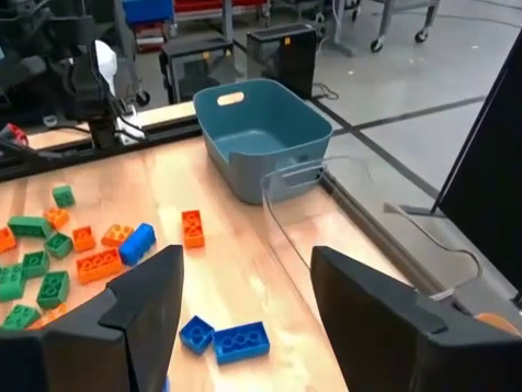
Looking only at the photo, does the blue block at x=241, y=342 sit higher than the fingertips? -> no
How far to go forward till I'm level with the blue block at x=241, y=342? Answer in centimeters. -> 24.3
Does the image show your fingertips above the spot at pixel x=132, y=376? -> yes
